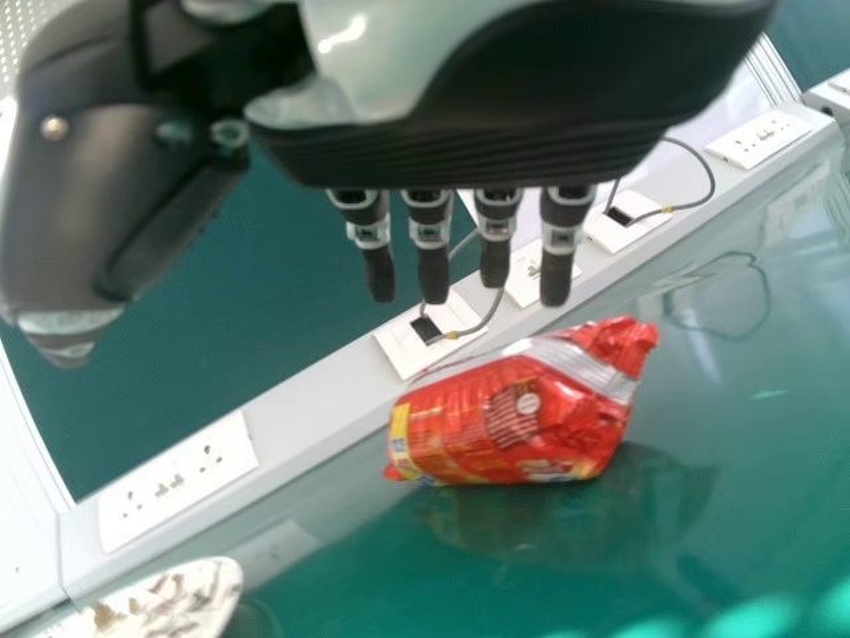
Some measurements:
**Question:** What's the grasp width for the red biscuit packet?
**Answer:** Roughly 5.0 centimetres.

